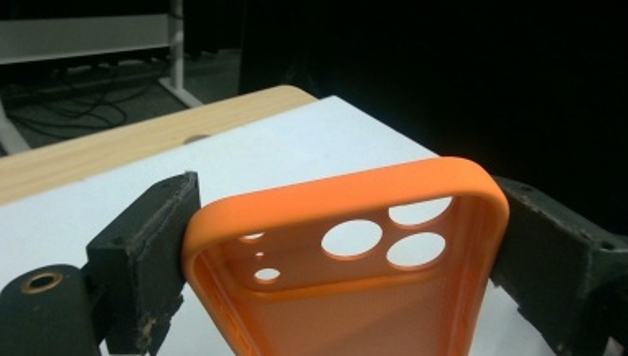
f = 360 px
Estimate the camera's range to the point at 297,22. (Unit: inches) Roughly 60.0in.
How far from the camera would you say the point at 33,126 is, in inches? 54.2in, roughly.
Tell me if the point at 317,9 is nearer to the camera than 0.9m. No
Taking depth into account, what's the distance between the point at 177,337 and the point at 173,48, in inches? I'd say 65.9in.
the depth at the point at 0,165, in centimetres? I'd estimate 35.4cm.
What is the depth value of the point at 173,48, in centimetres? Roughly 164.9cm from the viewpoint.
